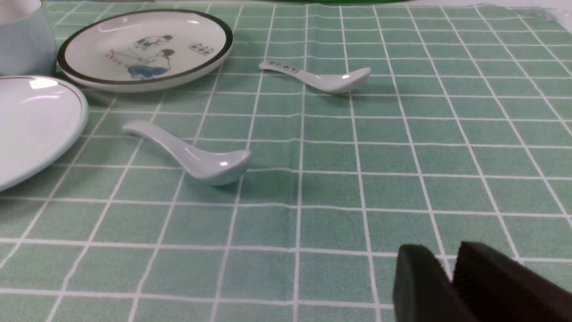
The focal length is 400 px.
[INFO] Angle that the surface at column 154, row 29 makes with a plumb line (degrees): 77
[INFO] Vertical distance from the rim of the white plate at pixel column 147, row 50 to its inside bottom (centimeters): 1.8
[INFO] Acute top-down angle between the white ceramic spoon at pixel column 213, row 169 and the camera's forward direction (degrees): 56
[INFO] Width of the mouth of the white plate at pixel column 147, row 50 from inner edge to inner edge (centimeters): 17.9
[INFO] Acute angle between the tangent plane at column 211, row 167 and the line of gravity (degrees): 77
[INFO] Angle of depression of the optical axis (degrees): 42
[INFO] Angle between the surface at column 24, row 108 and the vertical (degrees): 83
